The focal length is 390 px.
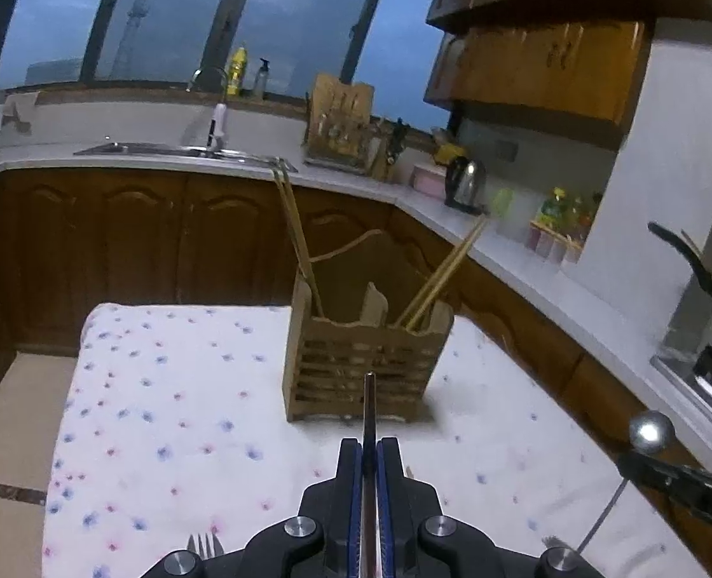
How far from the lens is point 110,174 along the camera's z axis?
1.045 m

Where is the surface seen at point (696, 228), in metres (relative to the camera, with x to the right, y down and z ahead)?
(0.752, -0.176, 0.632)

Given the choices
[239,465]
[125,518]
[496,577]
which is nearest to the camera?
[496,577]

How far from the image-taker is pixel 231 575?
0.064 meters

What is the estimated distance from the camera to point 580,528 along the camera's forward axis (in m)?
0.310

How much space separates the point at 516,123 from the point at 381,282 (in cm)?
148.0

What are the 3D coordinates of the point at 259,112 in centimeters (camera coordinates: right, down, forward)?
(-42.3, -78.9, 158.4)

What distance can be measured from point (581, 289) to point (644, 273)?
6.96 inches

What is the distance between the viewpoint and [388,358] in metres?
0.374

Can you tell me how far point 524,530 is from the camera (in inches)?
11.82

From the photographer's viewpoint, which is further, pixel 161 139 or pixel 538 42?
pixel 161 139

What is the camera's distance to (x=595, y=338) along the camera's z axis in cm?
55.8

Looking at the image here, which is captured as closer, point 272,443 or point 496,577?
point 496,577

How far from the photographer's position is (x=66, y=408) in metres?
0.298

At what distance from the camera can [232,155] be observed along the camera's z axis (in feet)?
4.978

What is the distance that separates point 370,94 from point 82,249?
131.7 cm

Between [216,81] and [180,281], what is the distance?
0.995 m
